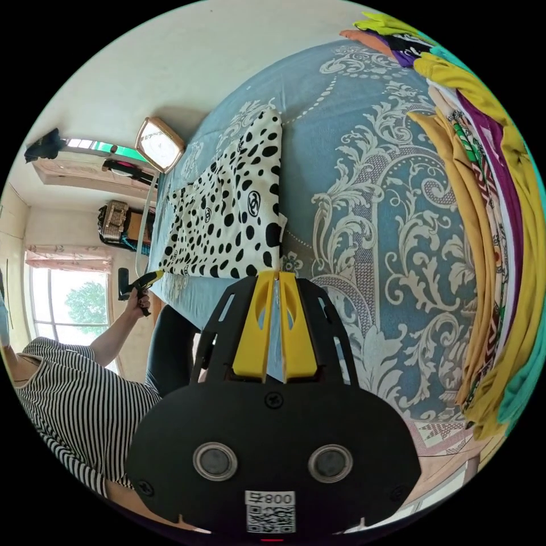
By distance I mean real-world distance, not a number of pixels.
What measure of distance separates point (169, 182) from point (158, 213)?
236 millimetres

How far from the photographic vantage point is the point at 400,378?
121 mm

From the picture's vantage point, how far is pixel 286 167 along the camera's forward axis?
244mm

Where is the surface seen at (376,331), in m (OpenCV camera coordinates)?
(0.110, 0.058, 0.149)

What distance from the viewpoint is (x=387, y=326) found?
142 millimetres

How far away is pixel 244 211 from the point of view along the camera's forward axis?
264 millimetres

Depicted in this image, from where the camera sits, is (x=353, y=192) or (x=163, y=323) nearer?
(x=353, y=192)

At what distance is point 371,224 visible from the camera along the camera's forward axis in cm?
16.1

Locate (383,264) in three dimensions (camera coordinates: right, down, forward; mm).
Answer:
(118, -15, 152)

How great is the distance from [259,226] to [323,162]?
14.2 centimetres

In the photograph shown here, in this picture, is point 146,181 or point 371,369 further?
point 146,181

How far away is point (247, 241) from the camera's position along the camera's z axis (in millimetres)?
264

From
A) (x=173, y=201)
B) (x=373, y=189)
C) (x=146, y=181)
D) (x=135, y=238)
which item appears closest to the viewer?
(x=373, y=189)

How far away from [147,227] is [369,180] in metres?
3.047

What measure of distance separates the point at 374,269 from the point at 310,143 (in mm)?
237

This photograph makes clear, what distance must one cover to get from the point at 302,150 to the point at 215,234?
0.263m

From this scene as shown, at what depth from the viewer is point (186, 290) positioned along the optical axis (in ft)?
1.528

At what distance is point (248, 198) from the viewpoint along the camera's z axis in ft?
0.828

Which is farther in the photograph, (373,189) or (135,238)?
(135,238)

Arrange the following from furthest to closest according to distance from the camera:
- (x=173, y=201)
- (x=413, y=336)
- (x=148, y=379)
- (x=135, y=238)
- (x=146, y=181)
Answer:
1. (x=135, y=238)
2. (x=146, y=181)
3. (x=173, y=201)
4. (x=148, y=379)
5. (x=413, y=336)

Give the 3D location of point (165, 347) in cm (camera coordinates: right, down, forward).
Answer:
(-44.1, 27.9, 51.2)

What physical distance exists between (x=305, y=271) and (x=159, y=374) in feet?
2.059

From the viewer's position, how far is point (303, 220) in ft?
0.726
